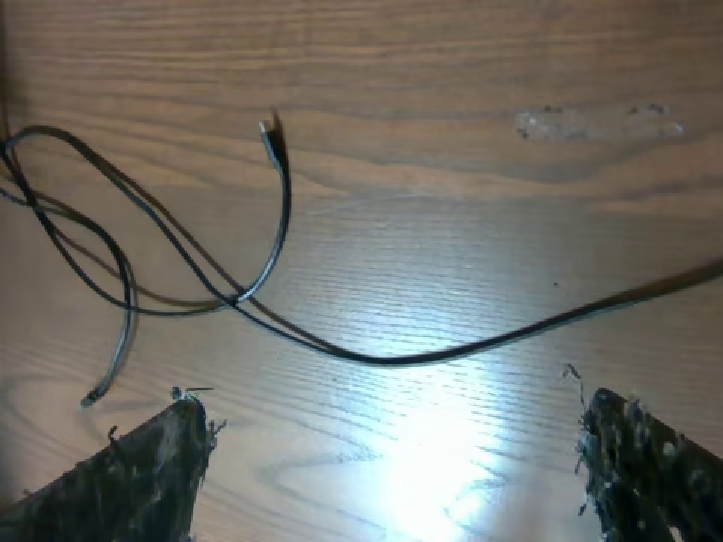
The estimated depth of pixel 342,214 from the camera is 31.6 cm.
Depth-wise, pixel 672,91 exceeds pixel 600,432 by 14.8 cm.
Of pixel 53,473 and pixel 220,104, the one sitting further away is pixel 53,473.
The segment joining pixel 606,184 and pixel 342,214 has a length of 15.5 cm.
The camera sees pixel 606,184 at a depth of 25.5 cm.
